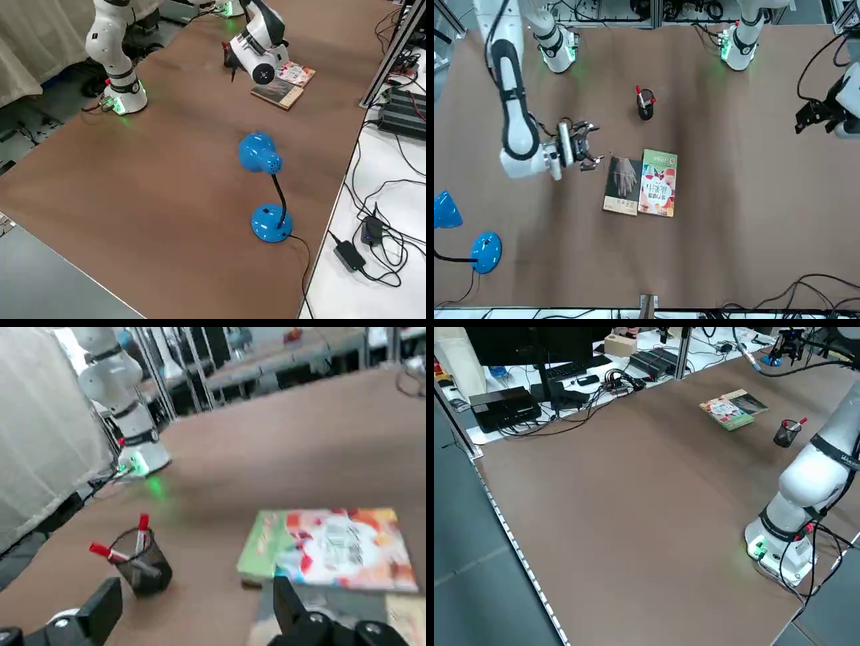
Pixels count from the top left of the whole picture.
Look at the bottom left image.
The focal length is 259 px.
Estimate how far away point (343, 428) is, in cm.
73.2
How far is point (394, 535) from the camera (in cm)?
38.9
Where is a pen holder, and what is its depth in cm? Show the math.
Position in the image: (151, 568)
Edges: (126, 532), (155, 592)
Size in pixels = √((155 − 126)² + (592 − 532)²) = 67 px
Physical size ≈ 12.3 cm
Distance from the camera = focal length × physical size ÷ size in pixels = 259 × 12.3 ÷ 67 = 47.5 cm
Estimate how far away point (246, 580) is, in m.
0.424
